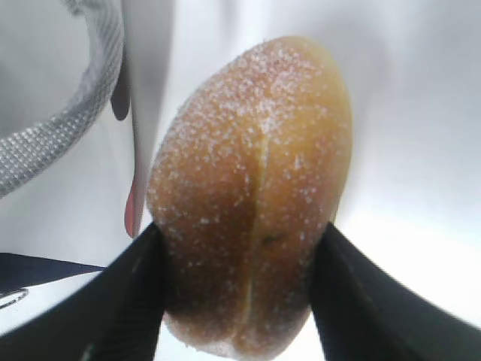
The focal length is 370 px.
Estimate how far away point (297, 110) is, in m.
0.096
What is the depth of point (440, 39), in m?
0.161
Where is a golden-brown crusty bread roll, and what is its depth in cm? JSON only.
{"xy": [249, 171], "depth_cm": 9.4}
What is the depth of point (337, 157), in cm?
10.0
